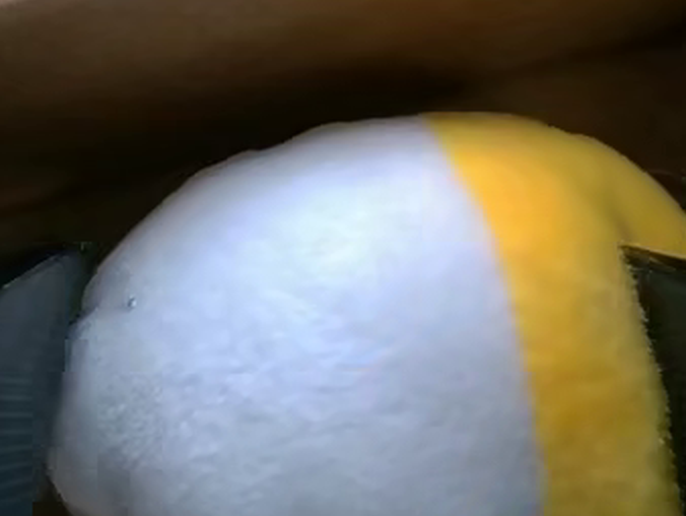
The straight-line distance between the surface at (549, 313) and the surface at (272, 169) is 3 centimetres.
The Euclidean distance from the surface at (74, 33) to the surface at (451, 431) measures 6 centimetres.
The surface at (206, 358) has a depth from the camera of 8 centimetres.
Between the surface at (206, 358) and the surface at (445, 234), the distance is 3 centimetres.
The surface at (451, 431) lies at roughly 8 centimetres from the camera.
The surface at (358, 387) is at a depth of 8 centimetres.
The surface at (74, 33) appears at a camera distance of 8 centimetres.
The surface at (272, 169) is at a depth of 9 centimetres.
